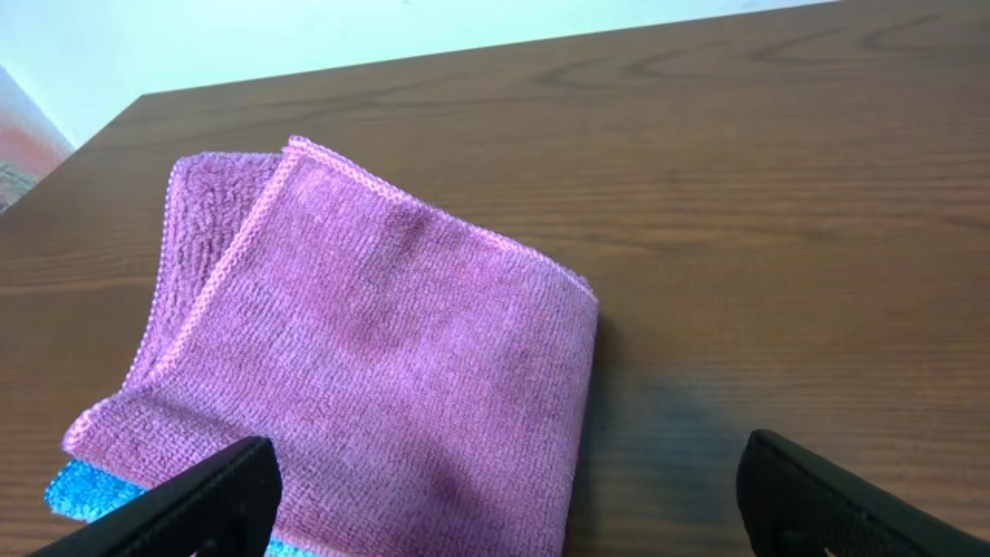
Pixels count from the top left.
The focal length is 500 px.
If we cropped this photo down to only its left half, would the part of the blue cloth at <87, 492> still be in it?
yes
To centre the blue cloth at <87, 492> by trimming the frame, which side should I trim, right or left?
right
